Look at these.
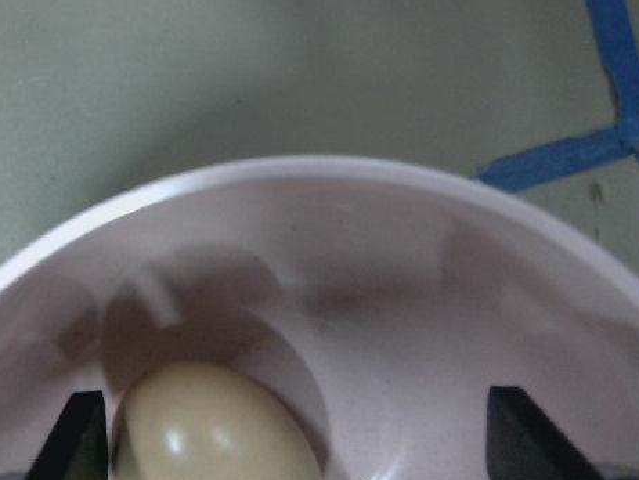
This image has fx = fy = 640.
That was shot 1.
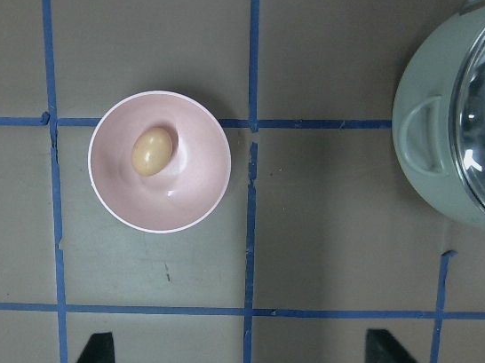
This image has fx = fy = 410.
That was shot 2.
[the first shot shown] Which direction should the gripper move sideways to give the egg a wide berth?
right
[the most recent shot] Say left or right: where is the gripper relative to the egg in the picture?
right
